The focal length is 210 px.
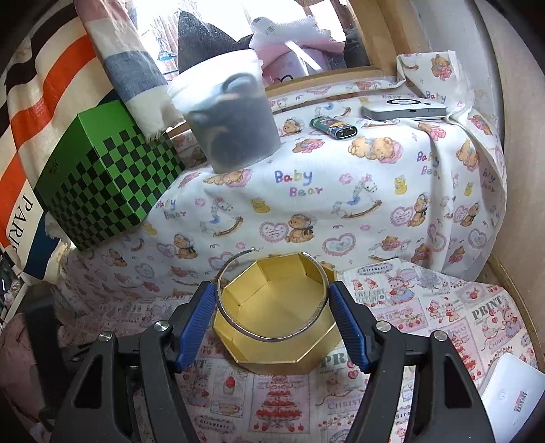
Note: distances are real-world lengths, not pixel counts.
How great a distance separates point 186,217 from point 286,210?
0.332ft

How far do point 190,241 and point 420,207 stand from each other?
0.253 meters

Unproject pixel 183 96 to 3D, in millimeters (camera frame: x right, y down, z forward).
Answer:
(-75, -112, 139)

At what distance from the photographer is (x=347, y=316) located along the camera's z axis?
0.085m

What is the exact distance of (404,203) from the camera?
0.569ft

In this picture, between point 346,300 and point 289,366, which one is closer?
point 346,300

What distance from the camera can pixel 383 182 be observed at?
0.528 feet

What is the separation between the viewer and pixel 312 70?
268 millimetres

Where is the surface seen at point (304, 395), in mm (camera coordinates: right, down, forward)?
(28, 143, 138)

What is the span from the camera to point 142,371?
4.7 cm

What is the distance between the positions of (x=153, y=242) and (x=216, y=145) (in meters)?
0.140

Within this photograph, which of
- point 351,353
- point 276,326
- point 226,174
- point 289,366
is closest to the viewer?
point 351,353

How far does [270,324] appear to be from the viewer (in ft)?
0.675

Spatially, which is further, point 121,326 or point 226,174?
point 121,326

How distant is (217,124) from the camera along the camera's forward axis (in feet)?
0.526

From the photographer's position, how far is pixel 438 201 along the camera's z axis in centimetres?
16.0

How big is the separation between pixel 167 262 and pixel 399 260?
0.293 meters
